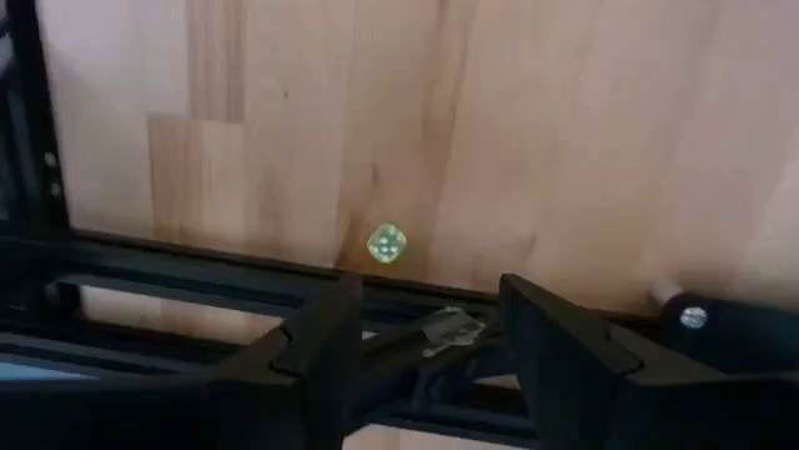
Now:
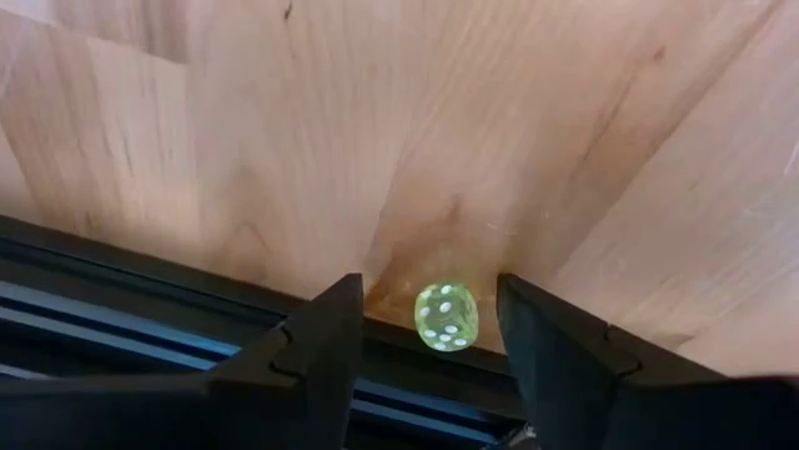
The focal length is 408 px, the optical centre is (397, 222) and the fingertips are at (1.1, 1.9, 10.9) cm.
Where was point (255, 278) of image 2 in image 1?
[275, 252]
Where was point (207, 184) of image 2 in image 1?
[249, 194]
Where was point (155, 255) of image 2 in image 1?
[216, 248]
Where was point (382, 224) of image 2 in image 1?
[341, 197]
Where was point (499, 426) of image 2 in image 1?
[426, 310]
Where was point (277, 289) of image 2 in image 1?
[287, 260]
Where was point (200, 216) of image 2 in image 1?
[244, 217]
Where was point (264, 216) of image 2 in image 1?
[279, 206]
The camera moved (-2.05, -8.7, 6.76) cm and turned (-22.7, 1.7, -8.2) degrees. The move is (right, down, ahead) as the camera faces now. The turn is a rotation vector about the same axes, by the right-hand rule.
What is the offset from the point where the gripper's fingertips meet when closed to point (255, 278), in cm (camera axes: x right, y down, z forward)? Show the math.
Match in image 1: (275, 252)
Lens distortion: small
Without the rotation = (275, 252) rotated by (22.7, -1.7, 8.2) degrees = (263, 65)
Disparity in y = 65 - 278 = -213 px
Pixels from centre = 65 - 222 = -157 px
Depth = (focal length * move down - pixels from centre * move ahead) / disparity = (408 * (-8.7) - (-157) * 6.76) / (-213) = (-3549.6 - (-1061.32)) / (-213) = -2488.28 / (-213) = 11.7 cm
Right of the camera = (x - centre x) * depth / focal length = (255 - 397) * 11.7 / 408 = -4.1 cm
Down from the camera = (y - centre y) * depth / focal length = (278 - 222) * 11.7 / 408 = 1.6 cm
From the fingertips = (right, down, depth) - fingertips = (-4.1, 1.6, 11.7) - (1.1, 1.9, 10.9) = (-5.2, -0.3, 0.8) cm
Between the fingers? no
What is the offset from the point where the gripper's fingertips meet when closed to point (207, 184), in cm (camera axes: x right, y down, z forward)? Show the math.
Match in image 1: (249, 194)
Lens distortion: small
Without the rotation = (249, 194) rotated by (22.7, -1.7, 8.2) degrees = (234, -10)
Disparity in y = -10 - 184 = -194 px
Pixels from centre = -10 - 222 = -232 px
Depth = (focal length * move down - pixels from centre * move ahead) / disparity = (408 * (-8.7) - (-232) * 6.76) / (-194) = (-3549.6 - (-1568.32)) / (-194) = -1981.28 / (-194) = 10.2 cm
Right of the camera = (x - centre x) * depth / focal length = (207 - 397) * 10.2 / 408 = -4.7 cm
Down from the camera = (y - centre y) * depth / focal length = (184 - 222) * 10.2 / 408 = -0.9 cm
From the fingertips = (right, down, depth) - fingertips = (-4.7, -0.9, 10.2) - (1.1, 1.9, 10.9) = (-5.8, -2.8, -0.7) cm
Between the fingers? no
